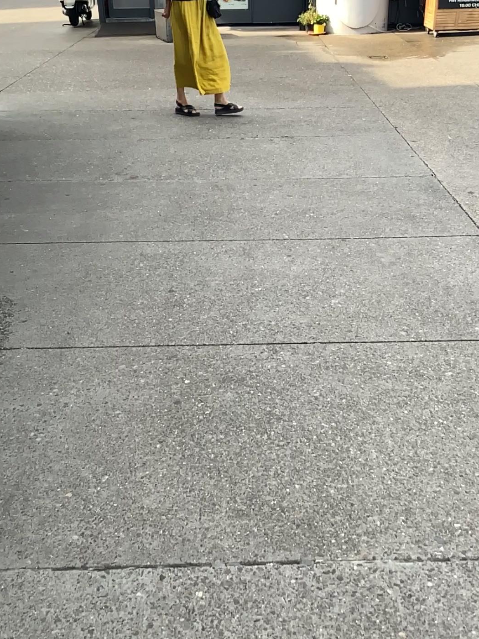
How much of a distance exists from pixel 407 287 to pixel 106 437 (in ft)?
5.21

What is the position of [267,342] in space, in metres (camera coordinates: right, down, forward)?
(0.11, 0.09, 2.85)

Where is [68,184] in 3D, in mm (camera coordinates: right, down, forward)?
(-1108, -876, 4733)

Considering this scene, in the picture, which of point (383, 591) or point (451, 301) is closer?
point (383, 591)

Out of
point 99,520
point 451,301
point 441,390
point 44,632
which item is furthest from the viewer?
point 451,301

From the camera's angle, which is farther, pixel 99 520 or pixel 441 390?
pixel 441 390

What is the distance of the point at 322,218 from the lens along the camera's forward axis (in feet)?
13.4

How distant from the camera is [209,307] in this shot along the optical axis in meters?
3.13

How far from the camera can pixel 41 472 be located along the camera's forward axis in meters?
2.17

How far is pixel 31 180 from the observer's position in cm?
482

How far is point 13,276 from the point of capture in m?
3.48

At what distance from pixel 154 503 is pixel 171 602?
359mm

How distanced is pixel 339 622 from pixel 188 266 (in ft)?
7.01

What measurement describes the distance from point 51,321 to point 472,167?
3.21 meters

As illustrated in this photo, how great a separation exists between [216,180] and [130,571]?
10.8ft

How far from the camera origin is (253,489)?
6.86 feet

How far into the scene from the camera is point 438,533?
1903 millimetres

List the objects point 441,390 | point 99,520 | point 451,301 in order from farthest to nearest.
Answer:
point 451,301 → point 441,390 → point 99,520

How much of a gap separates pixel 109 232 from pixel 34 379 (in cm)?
149

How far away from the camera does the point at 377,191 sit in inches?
178

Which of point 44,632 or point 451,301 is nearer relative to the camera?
point 44,632

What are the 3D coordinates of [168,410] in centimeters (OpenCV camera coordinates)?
(-24, 31, 245)

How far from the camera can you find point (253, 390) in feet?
8.36
